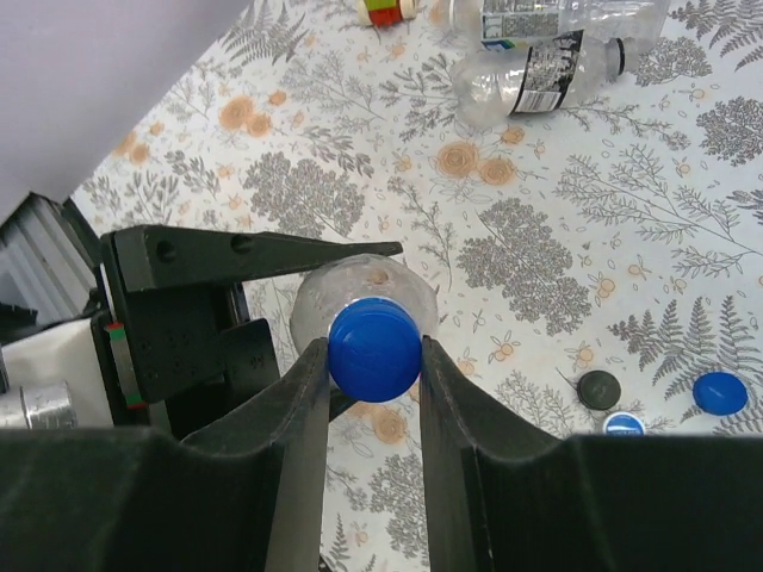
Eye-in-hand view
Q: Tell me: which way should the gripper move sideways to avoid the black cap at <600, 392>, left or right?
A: left
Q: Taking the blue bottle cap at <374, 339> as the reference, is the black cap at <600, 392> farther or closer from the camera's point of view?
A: farther
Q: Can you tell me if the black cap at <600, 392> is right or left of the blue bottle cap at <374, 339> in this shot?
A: right
